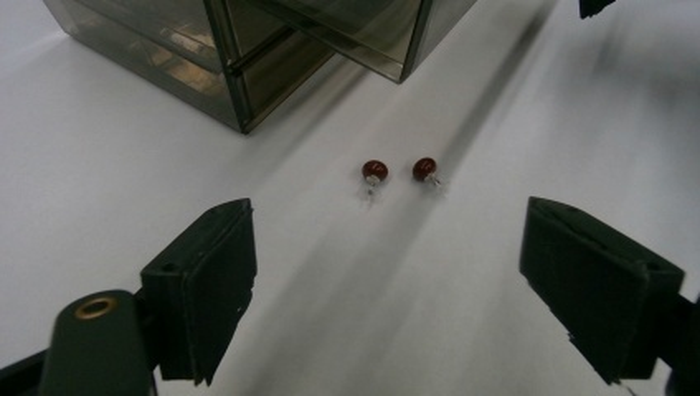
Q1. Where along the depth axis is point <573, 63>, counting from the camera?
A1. 0.218 metres.

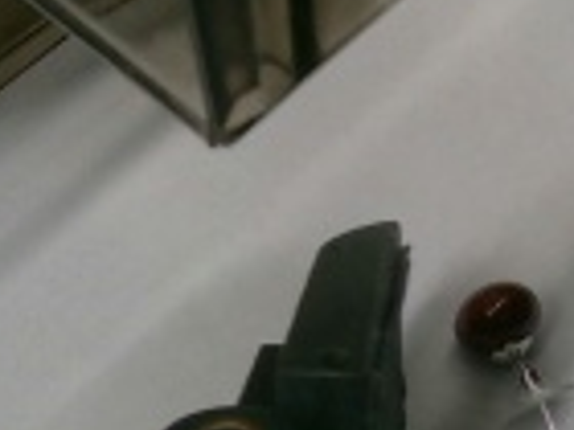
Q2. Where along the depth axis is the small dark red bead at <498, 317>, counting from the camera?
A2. 0.109 metres.

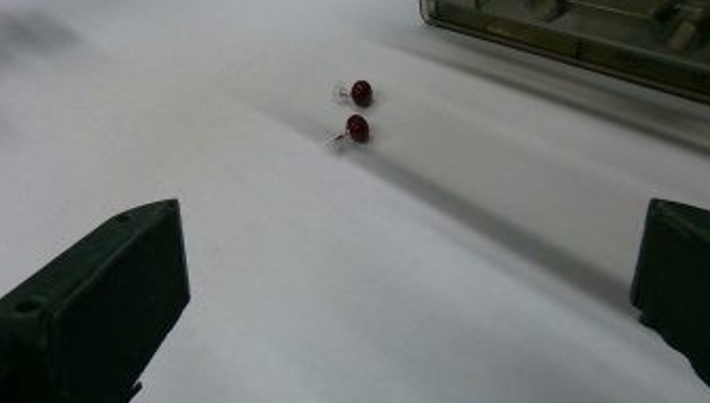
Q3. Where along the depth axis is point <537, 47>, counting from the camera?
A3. 0.200 metres.

